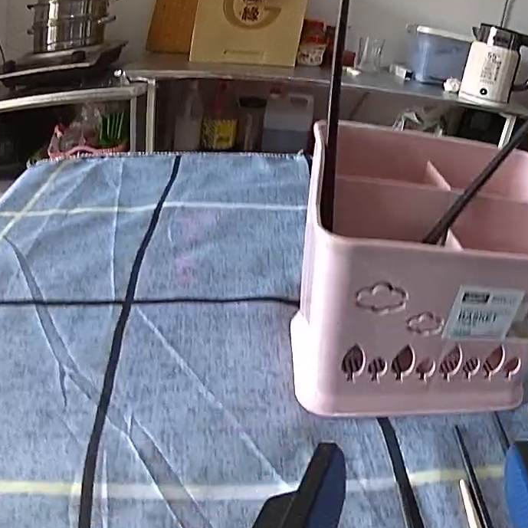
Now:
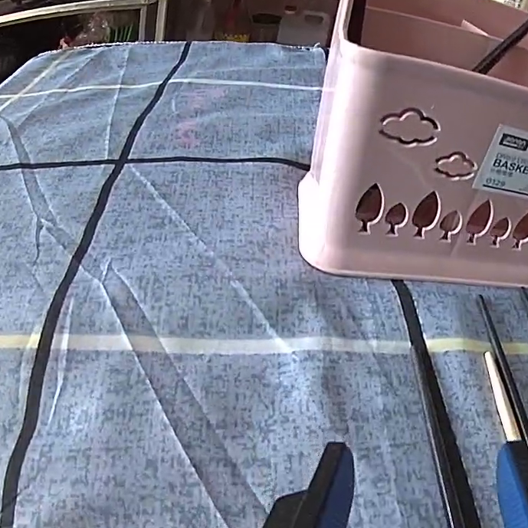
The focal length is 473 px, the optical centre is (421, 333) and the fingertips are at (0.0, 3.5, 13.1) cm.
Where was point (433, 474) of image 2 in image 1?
out of view
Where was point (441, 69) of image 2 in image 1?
[404, 248]
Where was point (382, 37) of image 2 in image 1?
[353, 206]
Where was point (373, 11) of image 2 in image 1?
[342, 181]
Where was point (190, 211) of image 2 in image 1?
[196, 358]
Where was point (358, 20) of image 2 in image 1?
[329, 194]
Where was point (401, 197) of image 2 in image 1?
[379, 352]
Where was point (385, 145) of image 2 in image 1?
[361, 314]
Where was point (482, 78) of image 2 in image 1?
[442, 248]
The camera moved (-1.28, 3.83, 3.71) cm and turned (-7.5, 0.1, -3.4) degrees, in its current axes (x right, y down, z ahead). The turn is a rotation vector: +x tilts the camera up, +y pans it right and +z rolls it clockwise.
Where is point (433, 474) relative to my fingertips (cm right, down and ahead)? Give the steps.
In image 1: out of view, so can't triangulate
Estimated depth ≈ 16.6 cm
Right of the camera ≈ 0.4 cm
Down from the camera ≈ 5.1 cm
Offset = (right, down, depth) − fingertips = (0.4, 5.1, 16.6) − (0.0, 3.5, 13.1) = (0.4, 1.6, 3.5) cm
Between the fingers? no
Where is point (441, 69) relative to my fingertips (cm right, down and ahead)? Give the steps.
In image 1: (404, 248)
Lens distortion: too large to triangulate
Estimated depth ≈ 16.4 cm
Right of the camera ≈ 0.7 cm
Down from the camera ≈ -10.3 cm
Offset = (right, down, depth) − fingertips = (0.7, -10.3, 16.4) − (0.0, 3.5, 13.1) = (0.7, -13.8, 3.3) cm
Between the fingers? no
